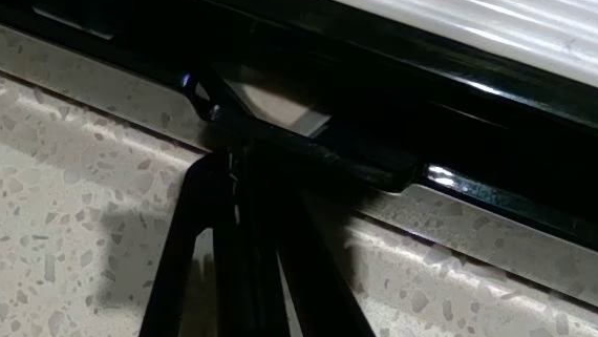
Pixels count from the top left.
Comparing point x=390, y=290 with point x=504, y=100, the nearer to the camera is point x=504, y=100.
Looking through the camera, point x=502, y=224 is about 5.1 inches away.
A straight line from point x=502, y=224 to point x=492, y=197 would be 0.3 inches long.
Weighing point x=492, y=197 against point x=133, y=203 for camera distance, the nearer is point x=492, y=197.
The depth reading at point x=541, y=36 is 4.7 inches.
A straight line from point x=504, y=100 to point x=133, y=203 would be 4.0 inches long.
